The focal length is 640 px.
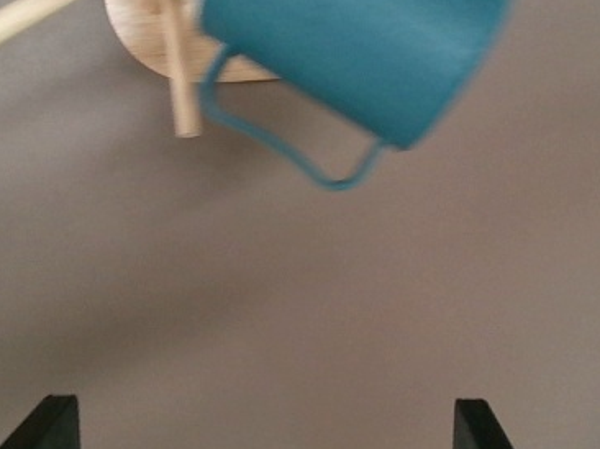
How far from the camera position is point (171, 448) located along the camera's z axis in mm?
523

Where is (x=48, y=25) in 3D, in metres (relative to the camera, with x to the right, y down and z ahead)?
(-0.174, -0.138, 0.431)

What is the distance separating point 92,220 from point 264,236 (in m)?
0.13

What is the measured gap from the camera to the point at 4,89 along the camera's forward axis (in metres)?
0.43

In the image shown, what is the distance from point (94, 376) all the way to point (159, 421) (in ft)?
0.21

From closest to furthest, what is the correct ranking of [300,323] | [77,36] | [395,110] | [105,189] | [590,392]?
[395,110] < [77,36] < [105,189] < [300,323] < [590,392]

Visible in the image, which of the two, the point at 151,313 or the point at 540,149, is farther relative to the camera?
the point at 540,149

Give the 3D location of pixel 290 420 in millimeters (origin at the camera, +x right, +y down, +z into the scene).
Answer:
(-7, 163, 548)

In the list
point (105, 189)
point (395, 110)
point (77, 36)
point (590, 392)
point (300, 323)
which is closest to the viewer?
point (395, 110)

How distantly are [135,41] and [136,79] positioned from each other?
0.03 metres

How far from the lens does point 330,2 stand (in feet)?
0.69

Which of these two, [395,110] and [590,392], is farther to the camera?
[590,392]

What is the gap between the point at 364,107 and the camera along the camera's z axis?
232mm

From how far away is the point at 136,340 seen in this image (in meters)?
0.50

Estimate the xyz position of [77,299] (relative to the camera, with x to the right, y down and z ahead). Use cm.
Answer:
(-16.4, 5.4, 47.7)

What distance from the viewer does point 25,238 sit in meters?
0.46

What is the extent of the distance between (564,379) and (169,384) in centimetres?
37.8

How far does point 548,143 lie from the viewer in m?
0.56

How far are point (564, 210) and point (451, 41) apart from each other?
42.1 centimetres

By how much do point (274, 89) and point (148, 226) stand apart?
0.465 ft

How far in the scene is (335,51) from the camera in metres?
0.22

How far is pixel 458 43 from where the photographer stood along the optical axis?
21.3 centimetres
